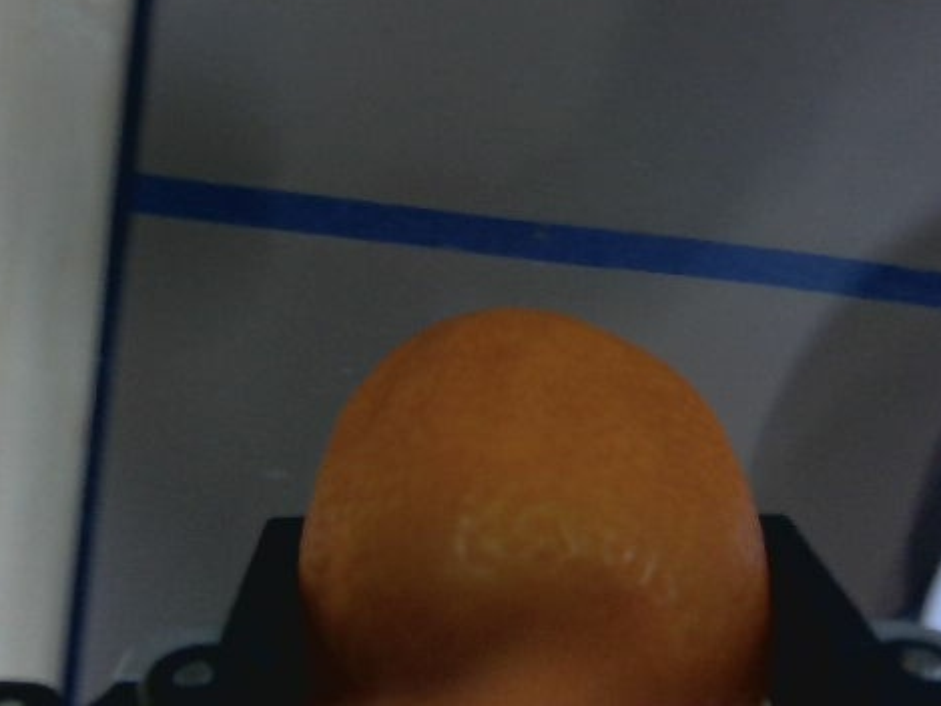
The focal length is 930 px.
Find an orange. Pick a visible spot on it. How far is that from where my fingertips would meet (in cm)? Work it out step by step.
Where the fingertips would meet: pixel (521, 562), depth ≈ 16.0 cm
Orange: pixel (534, 524), depth ≈ 12.4 cm
Forward = object depth - fingertip depth = 12.4 - 16.0 = -3.6 cm
Right of the fingertips ≈ -0.1 cm
Down from the fingertips ≈ -1.8 cm
Straight-line distance = √(forward² + right² + down²) = √((-3.6)² + (-0.1)² + (-1.8)²) = 4.0 cm
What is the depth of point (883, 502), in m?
0.26
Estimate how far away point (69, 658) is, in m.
0.25
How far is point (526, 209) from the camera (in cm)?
22.2
